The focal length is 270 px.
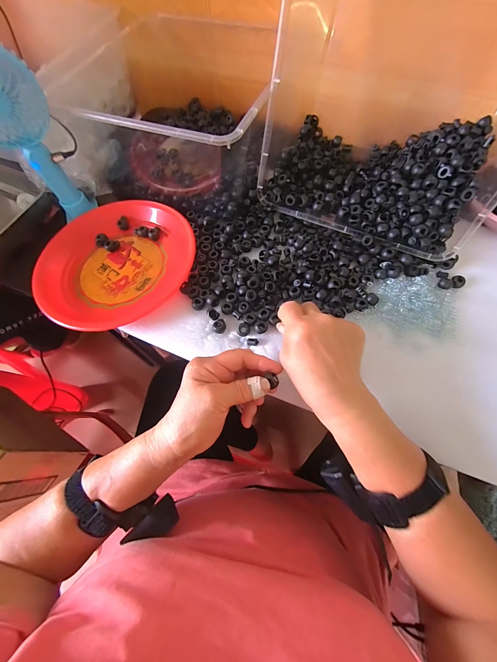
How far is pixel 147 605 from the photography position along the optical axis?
198 mm

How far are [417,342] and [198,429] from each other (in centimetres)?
28.5

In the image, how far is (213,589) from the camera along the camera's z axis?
214 mm

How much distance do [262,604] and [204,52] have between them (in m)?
0.786

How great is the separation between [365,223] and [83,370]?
115.4 centimetres

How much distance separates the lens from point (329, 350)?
251 millimetres

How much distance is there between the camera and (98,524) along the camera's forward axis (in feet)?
0.855

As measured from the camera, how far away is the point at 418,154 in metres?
0.384

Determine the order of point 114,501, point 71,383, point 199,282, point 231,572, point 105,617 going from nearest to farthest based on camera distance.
point 105,617, point 231,572, point 114,501, point 199,282, point 71,383

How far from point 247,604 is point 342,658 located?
0.231 ft

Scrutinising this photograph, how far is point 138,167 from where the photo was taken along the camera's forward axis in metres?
0.469

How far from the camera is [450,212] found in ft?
1.188

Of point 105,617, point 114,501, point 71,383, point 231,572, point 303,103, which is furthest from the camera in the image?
point 71,383

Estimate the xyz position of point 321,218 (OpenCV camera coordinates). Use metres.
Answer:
(0.113, -0.174, 0.417)

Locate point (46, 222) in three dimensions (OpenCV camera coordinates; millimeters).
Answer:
(-356, -191, 474)

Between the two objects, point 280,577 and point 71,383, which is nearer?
point 280,577

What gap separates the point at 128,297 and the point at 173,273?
0.074m

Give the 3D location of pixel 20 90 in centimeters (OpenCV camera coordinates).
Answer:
(-26.7, -28.3, 31.5)

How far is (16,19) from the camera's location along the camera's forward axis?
525mm

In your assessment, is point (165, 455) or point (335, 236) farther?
point (335, 236)

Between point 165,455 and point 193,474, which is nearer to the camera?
point 165,455

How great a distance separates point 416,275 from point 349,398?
0.241m

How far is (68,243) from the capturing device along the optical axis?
42.2 cm
